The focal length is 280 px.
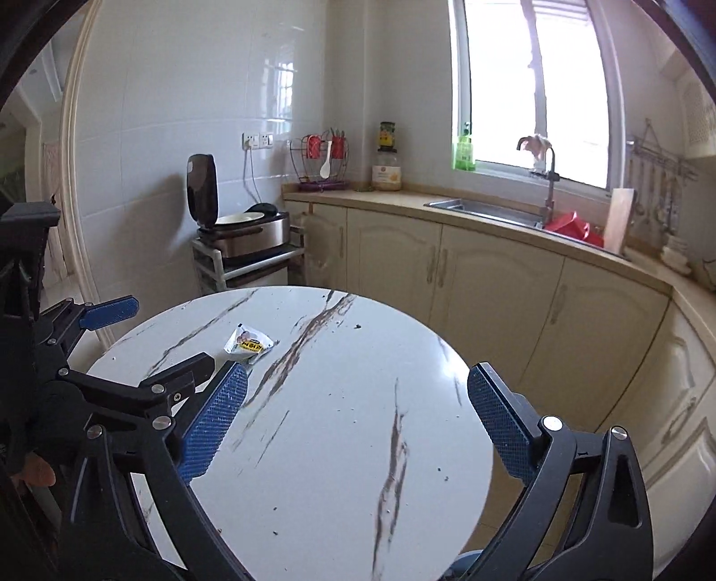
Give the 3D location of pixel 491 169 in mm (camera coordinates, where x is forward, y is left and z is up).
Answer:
(1082, -631, 550)

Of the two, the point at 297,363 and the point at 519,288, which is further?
the point at 519,288

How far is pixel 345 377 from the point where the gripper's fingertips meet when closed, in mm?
162

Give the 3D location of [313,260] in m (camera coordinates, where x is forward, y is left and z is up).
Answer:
(1.171, 0.177, 0.122)

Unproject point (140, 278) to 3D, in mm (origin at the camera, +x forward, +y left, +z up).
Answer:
(772, 764, 38)

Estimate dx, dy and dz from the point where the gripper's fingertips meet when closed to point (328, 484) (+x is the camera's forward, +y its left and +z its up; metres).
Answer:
(0.040, 0.021, -0.110)

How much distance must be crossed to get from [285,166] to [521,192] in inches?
41.18

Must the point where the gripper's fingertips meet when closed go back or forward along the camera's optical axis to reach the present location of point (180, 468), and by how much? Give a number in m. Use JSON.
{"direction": "back", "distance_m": 0.075}

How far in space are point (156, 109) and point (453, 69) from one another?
1.262 metres

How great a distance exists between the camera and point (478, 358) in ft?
2.768

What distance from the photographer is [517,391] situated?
77.6 centimetres

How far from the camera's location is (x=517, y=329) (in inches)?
28.59

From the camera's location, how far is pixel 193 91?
70.5 centimetres

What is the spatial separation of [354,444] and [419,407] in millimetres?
74

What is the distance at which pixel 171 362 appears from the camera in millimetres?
282

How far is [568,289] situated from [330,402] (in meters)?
0.705

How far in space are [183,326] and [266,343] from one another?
15.3cm

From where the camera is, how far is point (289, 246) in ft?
3.269

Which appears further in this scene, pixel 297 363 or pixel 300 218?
pixel 300 218

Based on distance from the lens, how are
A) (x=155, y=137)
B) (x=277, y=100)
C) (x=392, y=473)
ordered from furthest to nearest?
1. (x=277, y=100)
2. (x=155, y=137)
3. (x=392, y=473)

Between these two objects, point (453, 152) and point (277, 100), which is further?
point (453, 152)

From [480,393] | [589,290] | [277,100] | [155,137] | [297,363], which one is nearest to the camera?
[480,393]

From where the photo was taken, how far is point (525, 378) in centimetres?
74.7

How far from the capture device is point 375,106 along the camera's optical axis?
1157 millimetres

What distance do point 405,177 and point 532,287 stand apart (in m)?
0.869

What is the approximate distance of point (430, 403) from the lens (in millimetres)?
245

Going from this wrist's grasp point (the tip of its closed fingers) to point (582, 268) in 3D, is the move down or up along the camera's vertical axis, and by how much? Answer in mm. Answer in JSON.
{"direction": "up", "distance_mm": 90}
